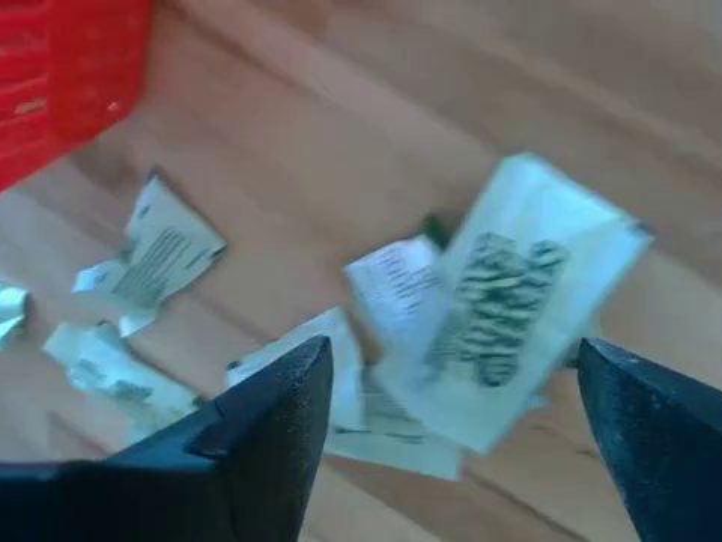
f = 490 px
the sachet at pixel (506, 325) lateral offset from jaws (cm; use signs: + is right): 0.9
the sachet at pixel (506, 325) height off gripper centerline, wrist view (cm; count up as positive): 0.8
